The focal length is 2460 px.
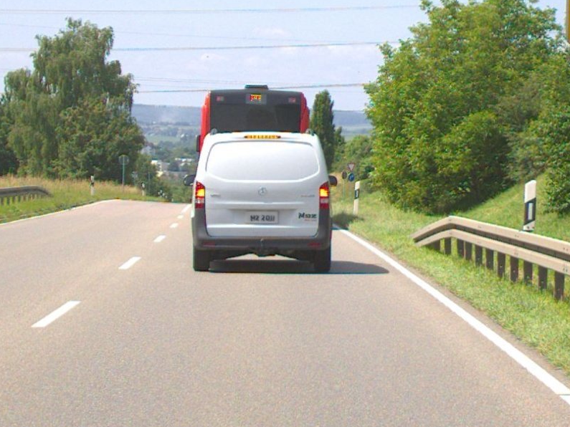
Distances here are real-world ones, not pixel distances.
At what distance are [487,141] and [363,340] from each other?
60139 millimetres

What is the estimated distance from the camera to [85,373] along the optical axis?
56.1ft

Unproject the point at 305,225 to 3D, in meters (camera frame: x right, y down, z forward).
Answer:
(0.26, 0.15, 31.70)

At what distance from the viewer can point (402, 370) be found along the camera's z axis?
17544mm

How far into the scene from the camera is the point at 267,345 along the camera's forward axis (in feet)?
64.2

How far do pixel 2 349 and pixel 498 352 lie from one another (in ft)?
12.6

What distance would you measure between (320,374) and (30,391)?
7.48 ft

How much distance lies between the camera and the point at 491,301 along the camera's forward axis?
82.6ft

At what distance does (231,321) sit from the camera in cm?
2234

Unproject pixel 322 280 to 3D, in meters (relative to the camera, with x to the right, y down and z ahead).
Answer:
(0.45, 0.79, 29.29)

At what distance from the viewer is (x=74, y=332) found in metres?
20.8

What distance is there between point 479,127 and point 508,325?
191ft

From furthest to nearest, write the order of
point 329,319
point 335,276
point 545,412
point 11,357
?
point 335,276
point 329,319
point 11,357
point 545,412

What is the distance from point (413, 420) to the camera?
14.2 metres

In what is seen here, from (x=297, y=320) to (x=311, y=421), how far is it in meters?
8.42

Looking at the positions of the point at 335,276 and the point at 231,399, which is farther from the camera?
the point at 335,276

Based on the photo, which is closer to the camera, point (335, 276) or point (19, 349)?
point (19, 349)

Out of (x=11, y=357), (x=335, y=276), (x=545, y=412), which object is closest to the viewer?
(x=545, y=412)

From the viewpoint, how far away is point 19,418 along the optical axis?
14.3 meters

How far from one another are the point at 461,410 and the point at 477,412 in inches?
6.1

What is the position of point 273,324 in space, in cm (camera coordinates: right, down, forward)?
(-10, 99, 2199)

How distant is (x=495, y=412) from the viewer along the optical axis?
14.7 metres
